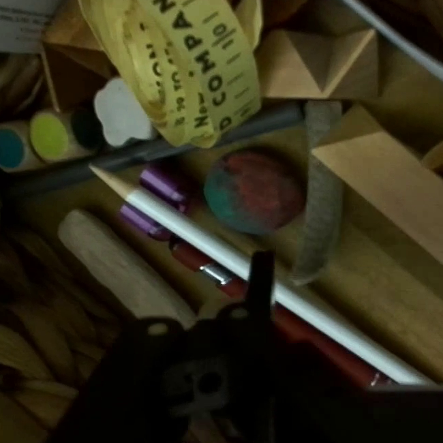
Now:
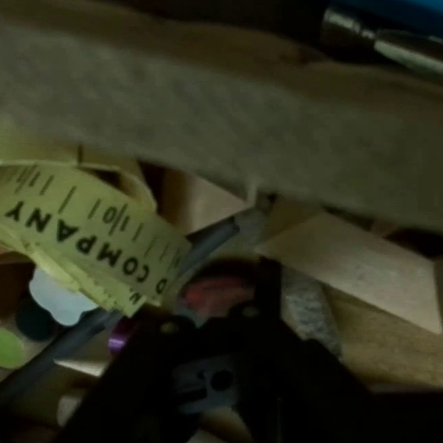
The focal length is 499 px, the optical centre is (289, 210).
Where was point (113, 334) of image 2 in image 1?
[150, 167]
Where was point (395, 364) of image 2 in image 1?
[376, 306]
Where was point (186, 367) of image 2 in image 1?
on the gripper
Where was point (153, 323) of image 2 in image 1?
on the gripper
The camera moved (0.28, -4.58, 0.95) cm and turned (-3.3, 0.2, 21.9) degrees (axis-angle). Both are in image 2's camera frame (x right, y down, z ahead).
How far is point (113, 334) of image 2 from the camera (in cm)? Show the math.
Same point in image 1: (150, 167)
Lens distortion: small
Without the rotation = (150, 167) rotated by (3.3, -0.2, -21.9) degrees = (136, 194)
Shift in y = 194 - 334 = -140 px
Pixels from centre = 194 - 210 = -16 px
Depth = (focal length * move down - pixels from centre * move ahead) / shift = (499 * (-4.58) - (-16) * 0.95) / (-140) = (-2285.42 - (-15.2)) / (-140) = -2270.22 / (-140) = 16.2 cm
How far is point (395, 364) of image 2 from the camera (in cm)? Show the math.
Same point in image 1: (376, 306)
Lens distortion: small
Without the rotation = (376, 306) rotated by (3.3, -0.2, -21.9) degrees = (398, 239)
Shift in y = 239 - 364 = -125 px
Pixels from centre = 239 - 210 = 29 px
Depth = (focal length * move down - pixels from centre * move ahead) / shift = (499 * (-4.58) - 29 * 0.95) / (-125) = (-2285.42 - 27.55) / (-125) = -2312.97 / (-125) = 18.5 cm
